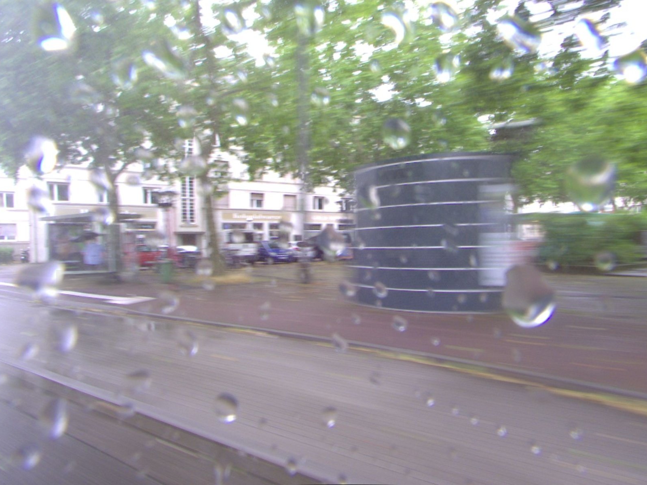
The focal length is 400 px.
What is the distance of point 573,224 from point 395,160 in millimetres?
9386

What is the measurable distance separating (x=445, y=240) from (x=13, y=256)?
147 feet

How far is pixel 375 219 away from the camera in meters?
7.50

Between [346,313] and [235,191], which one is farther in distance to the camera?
[235,191]

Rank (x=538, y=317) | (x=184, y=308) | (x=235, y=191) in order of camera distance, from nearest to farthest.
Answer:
(x=538, y=317) < (x=184, y=308) < (x=235, y=191)

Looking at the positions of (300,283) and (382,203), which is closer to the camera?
(382,203)

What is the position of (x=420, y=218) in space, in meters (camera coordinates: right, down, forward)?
(1.71, -0.41, 6.93)

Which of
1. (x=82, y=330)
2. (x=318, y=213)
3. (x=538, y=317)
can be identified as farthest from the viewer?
(x=318, y=213)

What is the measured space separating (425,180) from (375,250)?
62.2 inches

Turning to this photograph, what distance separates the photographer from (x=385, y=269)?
24.1 feet

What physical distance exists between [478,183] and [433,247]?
4.26 feet

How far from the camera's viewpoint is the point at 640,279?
37.2ft

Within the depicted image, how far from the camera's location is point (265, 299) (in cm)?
995

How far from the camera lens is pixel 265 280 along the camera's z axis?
14939 mm

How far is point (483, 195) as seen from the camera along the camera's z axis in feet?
21.8

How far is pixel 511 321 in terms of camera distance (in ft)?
20.8

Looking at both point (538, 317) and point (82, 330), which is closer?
point (538, 317)

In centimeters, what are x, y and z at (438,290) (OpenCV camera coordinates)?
(200, 80, 679)

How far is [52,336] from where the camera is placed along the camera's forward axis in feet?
24.6

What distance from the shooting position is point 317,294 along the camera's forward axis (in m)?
10.5

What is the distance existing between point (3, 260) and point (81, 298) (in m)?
29.0

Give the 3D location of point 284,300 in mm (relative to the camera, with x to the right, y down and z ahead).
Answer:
(-933, 1364, 9789)

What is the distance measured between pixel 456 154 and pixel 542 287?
19.1 ft
